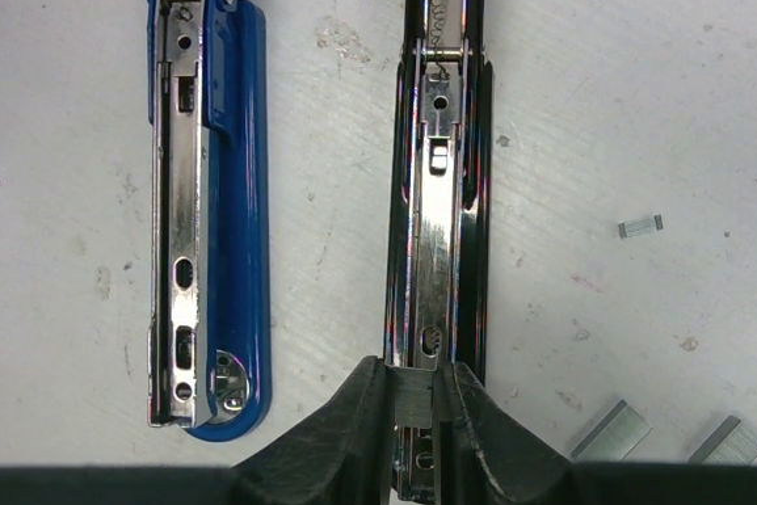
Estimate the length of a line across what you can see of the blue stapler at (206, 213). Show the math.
True span ≈ 3.6 cm
Endpoints: (152, 214), (265, 213)
Span in pixels = √((265 - 152)² + (214 - 213)²) = 113 px
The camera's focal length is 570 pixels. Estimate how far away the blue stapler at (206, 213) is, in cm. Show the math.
Depth = focal length · true span / span in pixels = 570 · 3.6 / 113 = 18.2 cm
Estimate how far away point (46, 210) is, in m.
0.21
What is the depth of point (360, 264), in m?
0.20
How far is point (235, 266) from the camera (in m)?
0.20
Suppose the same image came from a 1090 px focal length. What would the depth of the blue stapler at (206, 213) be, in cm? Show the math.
Depth = focal length · true span / span in pixels = 1090 · 3.6 / 113 = 34.7 cm
